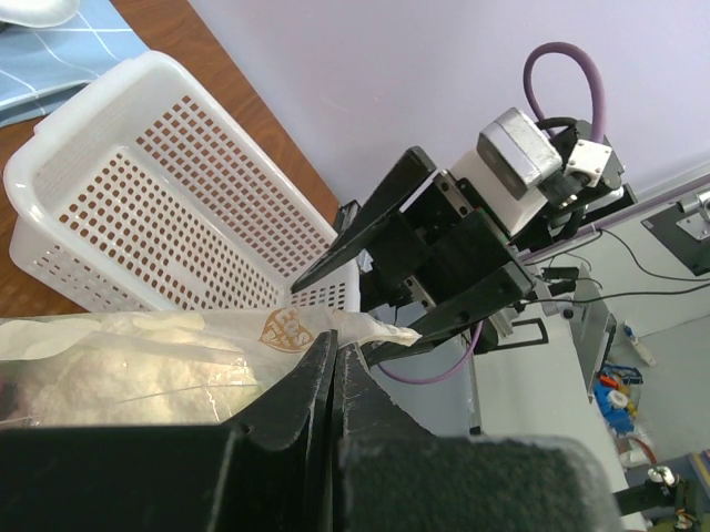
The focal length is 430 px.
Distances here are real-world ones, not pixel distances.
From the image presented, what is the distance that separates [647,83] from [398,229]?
2.311 feet

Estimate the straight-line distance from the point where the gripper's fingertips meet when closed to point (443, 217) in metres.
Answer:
0.166

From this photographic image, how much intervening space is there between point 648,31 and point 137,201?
806 millimetres

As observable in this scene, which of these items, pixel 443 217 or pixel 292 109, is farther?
pixel 292 109

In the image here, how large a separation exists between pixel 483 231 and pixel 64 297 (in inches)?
13.01

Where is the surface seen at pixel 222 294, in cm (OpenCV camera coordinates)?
(-16.2, 2.9, 50.0)

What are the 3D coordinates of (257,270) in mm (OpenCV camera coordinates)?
(-138, 2, 571)

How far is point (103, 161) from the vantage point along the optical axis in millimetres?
429

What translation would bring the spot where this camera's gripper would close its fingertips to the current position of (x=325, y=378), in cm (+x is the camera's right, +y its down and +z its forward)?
(-0.1, 0.2, -4.3)

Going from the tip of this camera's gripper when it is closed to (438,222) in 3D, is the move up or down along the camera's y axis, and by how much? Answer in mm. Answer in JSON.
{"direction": "up", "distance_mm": 57}

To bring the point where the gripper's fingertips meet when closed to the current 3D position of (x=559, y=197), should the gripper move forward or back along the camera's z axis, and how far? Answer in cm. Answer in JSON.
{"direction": "forward", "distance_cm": 9.4}

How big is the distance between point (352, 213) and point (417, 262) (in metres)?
0.654

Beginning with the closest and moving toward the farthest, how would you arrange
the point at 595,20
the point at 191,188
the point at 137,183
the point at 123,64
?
1. the point at 123,64
2. the point at 137,183
3. the point at 191,188
4. the point at 595,20

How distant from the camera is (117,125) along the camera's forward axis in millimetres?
414

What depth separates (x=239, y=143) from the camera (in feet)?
1.590

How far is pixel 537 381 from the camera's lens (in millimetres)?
2517

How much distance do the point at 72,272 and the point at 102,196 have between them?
0.142 meters

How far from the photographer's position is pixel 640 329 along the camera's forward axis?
278.2cm

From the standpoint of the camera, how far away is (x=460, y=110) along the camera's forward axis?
32.58 inches

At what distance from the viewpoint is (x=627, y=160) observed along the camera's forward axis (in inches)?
32.85

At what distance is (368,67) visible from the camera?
2.631 feet

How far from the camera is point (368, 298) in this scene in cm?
71.6

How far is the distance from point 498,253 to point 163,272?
1.095ft

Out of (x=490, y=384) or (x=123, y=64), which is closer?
(x=123, y=64)

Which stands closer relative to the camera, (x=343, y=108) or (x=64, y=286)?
(x=64, y=286)

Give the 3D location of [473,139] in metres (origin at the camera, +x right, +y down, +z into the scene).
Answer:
(0.221, -0.260, 0.859)

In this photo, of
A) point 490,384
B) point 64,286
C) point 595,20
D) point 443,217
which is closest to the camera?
point 443,217
